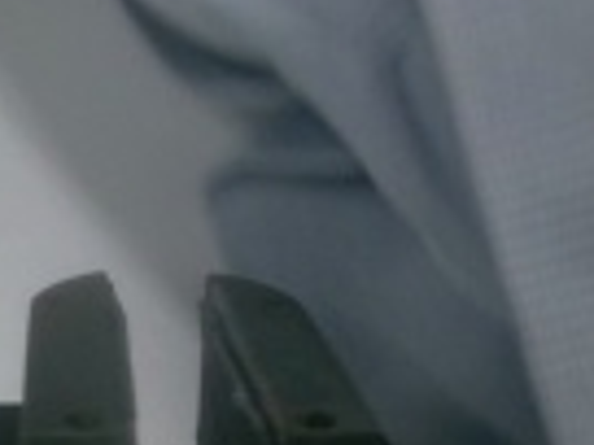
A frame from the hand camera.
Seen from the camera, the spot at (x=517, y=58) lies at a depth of 118mm.
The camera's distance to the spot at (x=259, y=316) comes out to 94mm.
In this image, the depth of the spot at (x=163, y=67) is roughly 187mm.
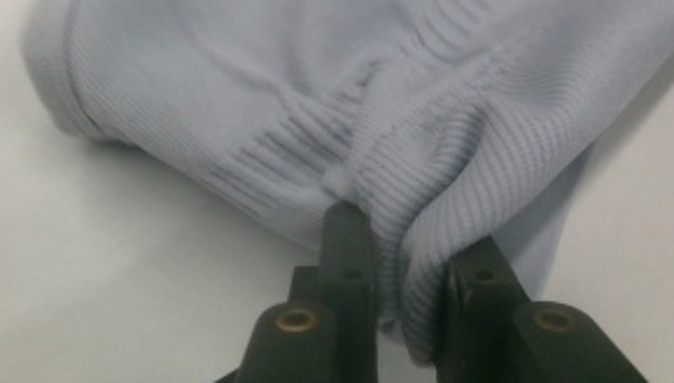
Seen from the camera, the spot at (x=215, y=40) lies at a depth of 133mm.
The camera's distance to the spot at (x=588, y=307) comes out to 149mm.
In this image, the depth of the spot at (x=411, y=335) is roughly 91mm.
